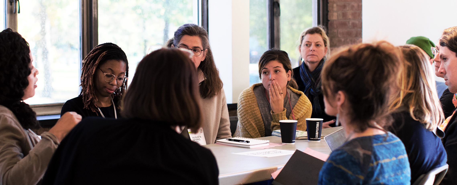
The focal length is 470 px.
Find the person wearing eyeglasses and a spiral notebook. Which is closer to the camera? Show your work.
Person wearing eyeglasses: pixel (205, 81), depth ≈ 218.4 cm
Spiral notebook: pixel (244, 144), depth ≈ 188.2 cm
Compare the depths: 188.2 < 218.4
Closer: spiral notebook
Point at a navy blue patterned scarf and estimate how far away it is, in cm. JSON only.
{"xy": [312, 84], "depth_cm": 292.7}
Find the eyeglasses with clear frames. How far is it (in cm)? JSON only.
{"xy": [112, 77], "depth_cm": 193.1}
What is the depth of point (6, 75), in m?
1.404
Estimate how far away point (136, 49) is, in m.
3.020
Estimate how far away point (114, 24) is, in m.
2.914
